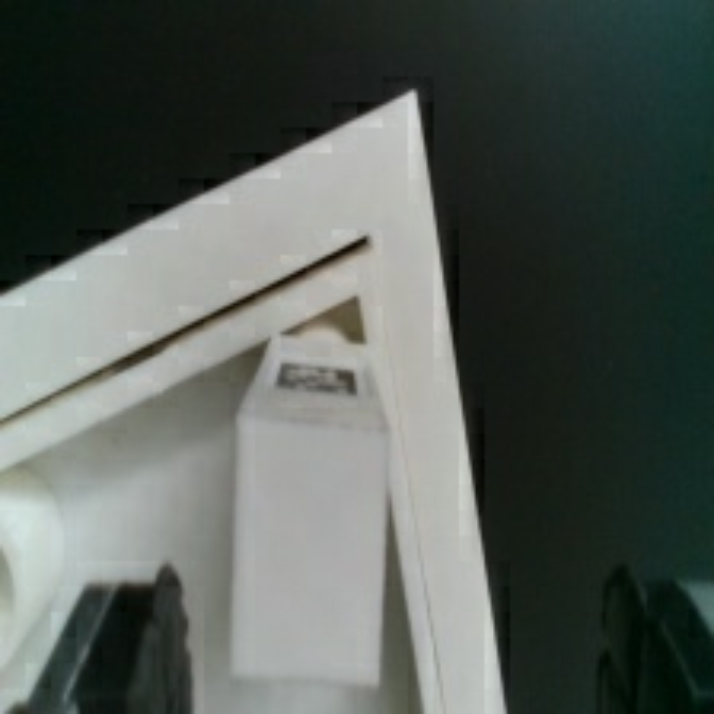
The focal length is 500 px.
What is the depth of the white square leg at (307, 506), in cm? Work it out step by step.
Actual size ≈ 2.9 cm
Endpoints: (237, 504), (387, 509)
Size in the image = sqrt((387 - 237)^2 + (509 - 504)^2) = 150 px
Depth = focal length * actual size / size in the image = 500 * 2.9 / 150 = 9.7 cm
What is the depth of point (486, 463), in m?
0.20
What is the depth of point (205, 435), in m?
0.19
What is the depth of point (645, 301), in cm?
19.4
